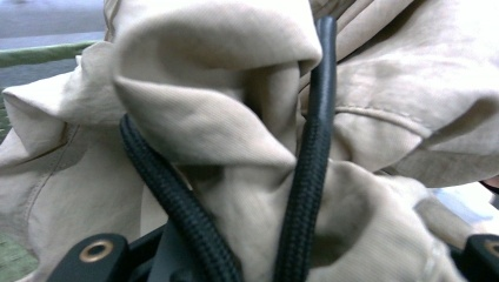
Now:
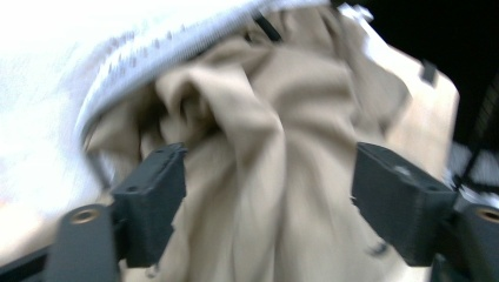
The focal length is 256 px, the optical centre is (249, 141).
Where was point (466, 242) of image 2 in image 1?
on the gripper
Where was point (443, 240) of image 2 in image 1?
on the gripper
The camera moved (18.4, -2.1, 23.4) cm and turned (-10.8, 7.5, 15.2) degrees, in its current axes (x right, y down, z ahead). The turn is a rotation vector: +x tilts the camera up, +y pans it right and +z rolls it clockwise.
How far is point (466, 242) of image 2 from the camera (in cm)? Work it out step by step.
In image 1: it moves with the camera, so can't triangulate
Depth by eye ≈ 5.3 cm
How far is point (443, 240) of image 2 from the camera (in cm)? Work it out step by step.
In image 1: it moves with the camera, so can't triangulate
Depth by eye ≈ 6.0 cm
